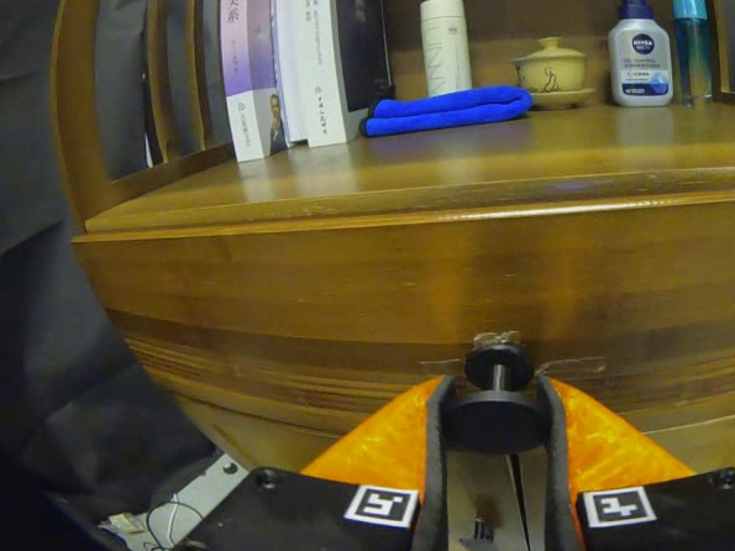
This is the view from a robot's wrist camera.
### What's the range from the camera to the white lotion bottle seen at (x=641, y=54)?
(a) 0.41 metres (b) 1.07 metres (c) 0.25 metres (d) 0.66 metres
c

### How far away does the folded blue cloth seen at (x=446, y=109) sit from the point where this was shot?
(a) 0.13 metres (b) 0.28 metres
b

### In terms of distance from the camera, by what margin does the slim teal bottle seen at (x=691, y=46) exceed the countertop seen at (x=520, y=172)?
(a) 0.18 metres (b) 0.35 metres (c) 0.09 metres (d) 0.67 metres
c

